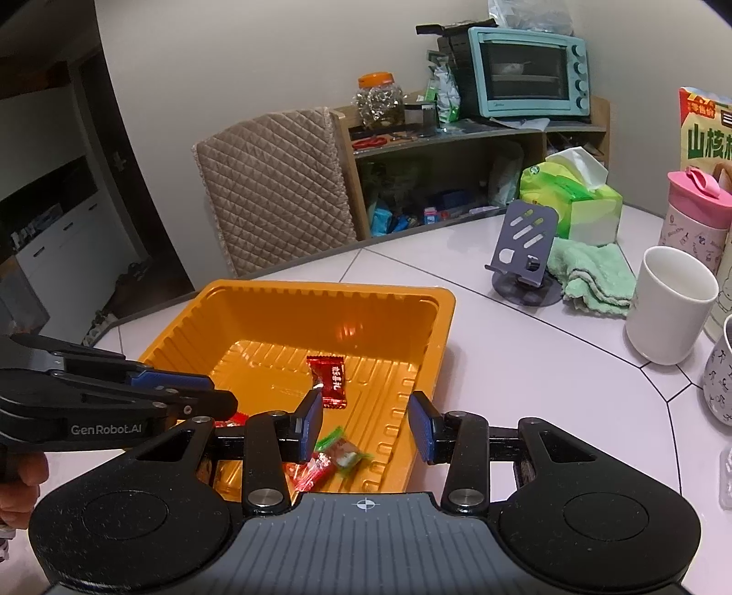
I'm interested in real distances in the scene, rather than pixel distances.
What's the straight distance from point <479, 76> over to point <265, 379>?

about 97.7 cm

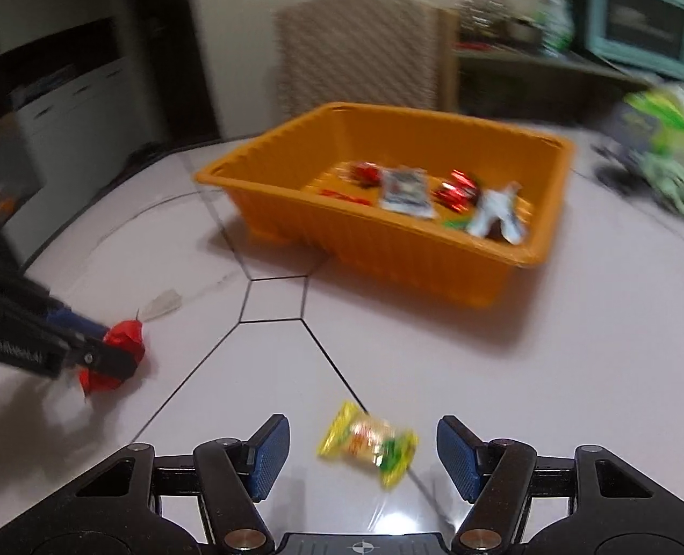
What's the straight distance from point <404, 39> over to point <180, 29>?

about 229.0 cm

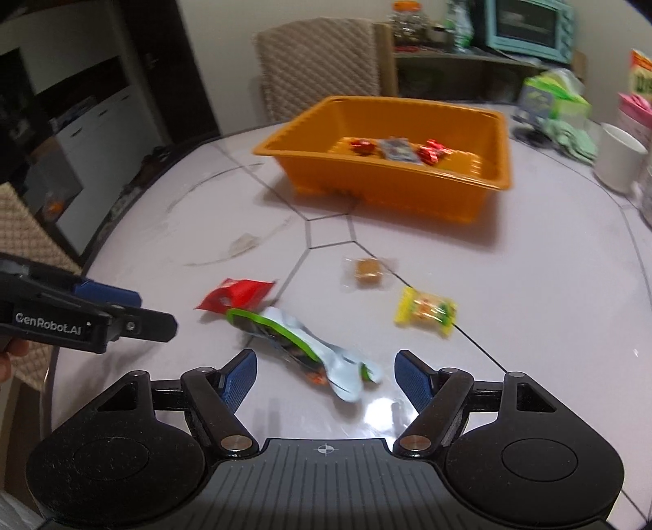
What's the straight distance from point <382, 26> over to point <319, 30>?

about 24.1 cm

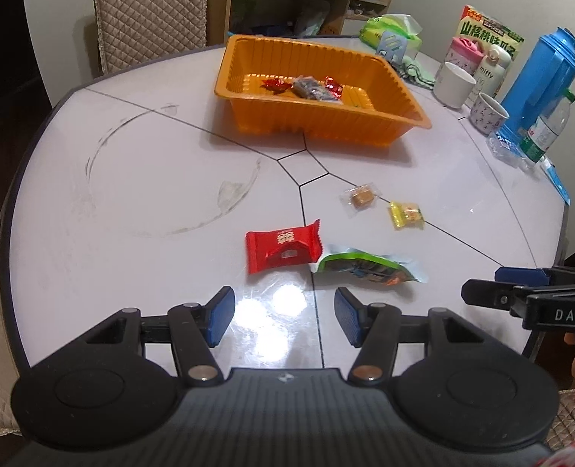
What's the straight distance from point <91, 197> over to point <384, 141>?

about 38.0 cm

